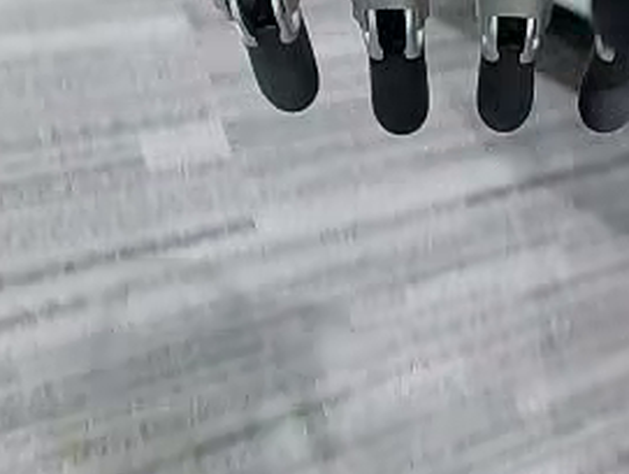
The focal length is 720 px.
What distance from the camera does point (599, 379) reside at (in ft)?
2.11

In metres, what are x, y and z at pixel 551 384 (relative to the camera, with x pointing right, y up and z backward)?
(0.215, -0.135, -0.633)

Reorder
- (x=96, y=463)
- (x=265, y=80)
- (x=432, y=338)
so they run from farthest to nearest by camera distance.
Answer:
(x=432, y=338), (x=96, y=463), (x=265, y=80)

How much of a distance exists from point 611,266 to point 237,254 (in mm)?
362

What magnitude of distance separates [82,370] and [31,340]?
42 millimetres

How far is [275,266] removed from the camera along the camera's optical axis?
62.8 cm

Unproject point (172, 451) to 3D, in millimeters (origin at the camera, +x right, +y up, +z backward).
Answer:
(-104, -163, -569)

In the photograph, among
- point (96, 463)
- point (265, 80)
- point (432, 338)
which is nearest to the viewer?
point (265, 80)

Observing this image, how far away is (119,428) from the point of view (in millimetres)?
569

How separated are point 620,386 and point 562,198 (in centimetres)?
19.4

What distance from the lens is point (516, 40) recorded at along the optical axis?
169 mm

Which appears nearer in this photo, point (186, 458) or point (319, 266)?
point (186, 458)

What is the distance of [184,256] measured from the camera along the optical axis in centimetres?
61.9

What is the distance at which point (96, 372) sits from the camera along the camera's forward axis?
579mm

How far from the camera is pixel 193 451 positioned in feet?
1.87

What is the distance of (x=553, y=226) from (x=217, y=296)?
32.7 centimetres

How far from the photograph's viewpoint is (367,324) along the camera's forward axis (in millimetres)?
625

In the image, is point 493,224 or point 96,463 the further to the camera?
point 493,224

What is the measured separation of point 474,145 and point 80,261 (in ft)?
1.20

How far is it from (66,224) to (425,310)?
299mm

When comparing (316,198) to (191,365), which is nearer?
(191,365)

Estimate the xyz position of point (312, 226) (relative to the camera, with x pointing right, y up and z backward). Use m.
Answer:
(-0.001, 0.009, -0.645)

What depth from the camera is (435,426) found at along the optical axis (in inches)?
23.80
